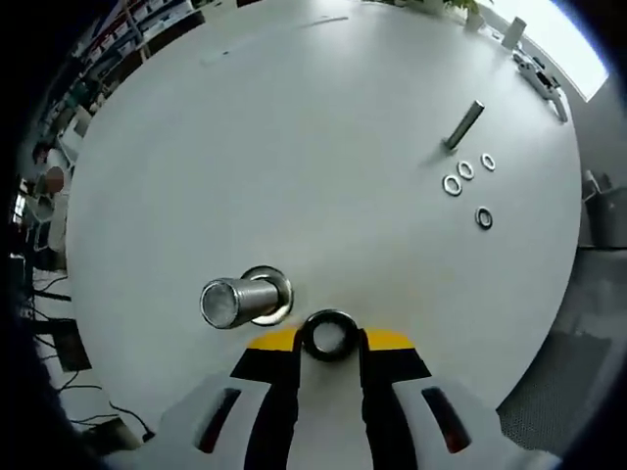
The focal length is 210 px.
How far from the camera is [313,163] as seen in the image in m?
0.148

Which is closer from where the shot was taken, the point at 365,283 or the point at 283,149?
the point at 365,283

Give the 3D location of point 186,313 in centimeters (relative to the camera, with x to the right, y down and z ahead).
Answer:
(-11.1, 5.8, 12.9)

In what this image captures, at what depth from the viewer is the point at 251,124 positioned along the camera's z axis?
6.37 inches

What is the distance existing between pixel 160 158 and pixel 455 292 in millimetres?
313

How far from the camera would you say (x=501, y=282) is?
0.126m

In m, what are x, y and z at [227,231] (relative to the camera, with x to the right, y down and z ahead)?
(-0.073, -0.007, 0.139)

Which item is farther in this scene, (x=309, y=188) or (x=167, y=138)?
(x=167, y=138)

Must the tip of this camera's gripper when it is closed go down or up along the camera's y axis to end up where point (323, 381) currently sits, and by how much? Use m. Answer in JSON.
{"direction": "down", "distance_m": 0.047}

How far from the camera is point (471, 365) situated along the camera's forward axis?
114mm

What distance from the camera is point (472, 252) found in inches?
5.16

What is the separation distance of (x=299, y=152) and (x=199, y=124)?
0.439 ft

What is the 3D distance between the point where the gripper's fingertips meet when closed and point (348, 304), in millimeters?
19

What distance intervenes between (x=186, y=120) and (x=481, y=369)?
0.395 m

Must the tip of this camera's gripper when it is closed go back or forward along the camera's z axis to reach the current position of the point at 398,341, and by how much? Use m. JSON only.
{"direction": "back", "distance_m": 0.036}

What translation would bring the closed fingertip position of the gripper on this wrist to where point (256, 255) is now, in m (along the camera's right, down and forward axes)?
(-0.046, -0.041, 0.010)

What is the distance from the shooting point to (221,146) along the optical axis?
0.519 ft

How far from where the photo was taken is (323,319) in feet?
0.395

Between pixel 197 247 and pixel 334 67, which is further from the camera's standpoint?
pixel 334 67

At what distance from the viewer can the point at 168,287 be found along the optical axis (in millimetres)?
133

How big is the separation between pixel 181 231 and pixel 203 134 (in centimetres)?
10.5

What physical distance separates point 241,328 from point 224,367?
40mm

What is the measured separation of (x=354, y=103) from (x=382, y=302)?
0.563 ft

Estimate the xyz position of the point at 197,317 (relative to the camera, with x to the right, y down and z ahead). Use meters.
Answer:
(-0.100, 0.059, 0.128)

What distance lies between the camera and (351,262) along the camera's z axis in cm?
13.2
